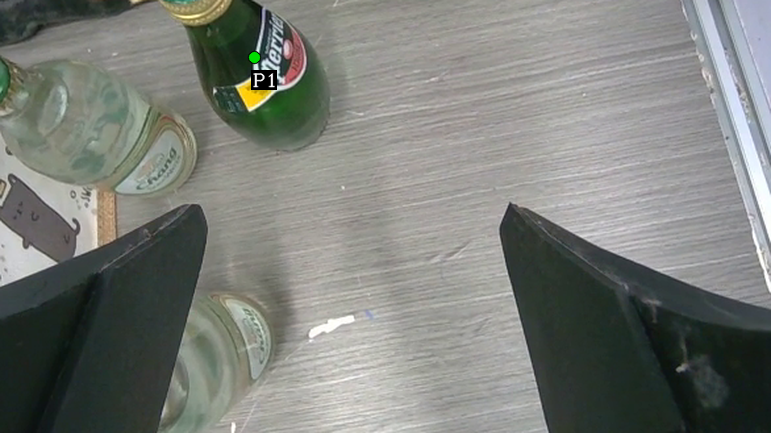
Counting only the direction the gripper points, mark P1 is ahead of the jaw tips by 10.4 centimetres.
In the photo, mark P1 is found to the left of the gripper.
